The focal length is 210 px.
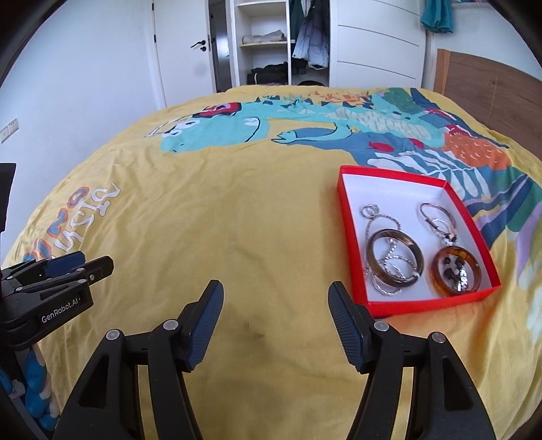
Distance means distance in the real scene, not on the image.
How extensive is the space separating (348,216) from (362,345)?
0.179 meters

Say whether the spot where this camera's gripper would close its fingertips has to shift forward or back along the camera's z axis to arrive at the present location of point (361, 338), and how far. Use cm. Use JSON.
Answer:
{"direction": "back", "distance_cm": 6.2}

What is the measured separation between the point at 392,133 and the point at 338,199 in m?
0.367

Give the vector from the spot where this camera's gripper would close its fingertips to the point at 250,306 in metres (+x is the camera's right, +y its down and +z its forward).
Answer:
(-0.024, 0.034, 0.057)

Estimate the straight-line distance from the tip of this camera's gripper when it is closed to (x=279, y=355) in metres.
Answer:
0.072

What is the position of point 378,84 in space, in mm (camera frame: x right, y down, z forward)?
(736, -1052, 1097)

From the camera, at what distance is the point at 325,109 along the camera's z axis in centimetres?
62.5

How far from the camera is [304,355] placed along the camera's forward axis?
5.99 inches

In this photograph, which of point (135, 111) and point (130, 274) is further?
point (135, 111)

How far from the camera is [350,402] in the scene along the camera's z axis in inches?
4.64

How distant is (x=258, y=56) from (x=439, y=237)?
75.86 inches

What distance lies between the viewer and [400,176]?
275mm

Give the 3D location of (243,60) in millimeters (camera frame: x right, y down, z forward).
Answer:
(-246, -1286, 1169)

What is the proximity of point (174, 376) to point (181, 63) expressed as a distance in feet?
7.391

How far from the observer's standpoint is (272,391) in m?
0.131

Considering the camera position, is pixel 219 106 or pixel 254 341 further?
pixel 219 106

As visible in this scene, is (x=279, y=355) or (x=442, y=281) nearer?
(x=279, y=355)

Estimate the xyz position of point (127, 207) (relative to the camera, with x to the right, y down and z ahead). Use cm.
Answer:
(-27.2, -4.2, 31.2)

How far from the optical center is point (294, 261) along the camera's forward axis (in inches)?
8.71

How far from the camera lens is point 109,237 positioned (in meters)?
0.257

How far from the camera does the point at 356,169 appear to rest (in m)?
0.280

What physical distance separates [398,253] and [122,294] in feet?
1.097

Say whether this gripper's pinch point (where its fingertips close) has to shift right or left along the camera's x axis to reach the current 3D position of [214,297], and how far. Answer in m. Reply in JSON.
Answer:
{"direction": "left", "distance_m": 0.032}

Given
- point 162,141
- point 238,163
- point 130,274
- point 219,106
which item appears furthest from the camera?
point 219,106

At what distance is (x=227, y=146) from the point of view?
40.6cm

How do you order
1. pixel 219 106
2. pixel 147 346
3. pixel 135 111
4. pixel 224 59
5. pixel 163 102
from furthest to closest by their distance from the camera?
pixel 163 102
pixel 135 111
pixel 224 59
pixel 219 106
pixel 147 346

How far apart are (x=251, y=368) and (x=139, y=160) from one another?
0.526 m
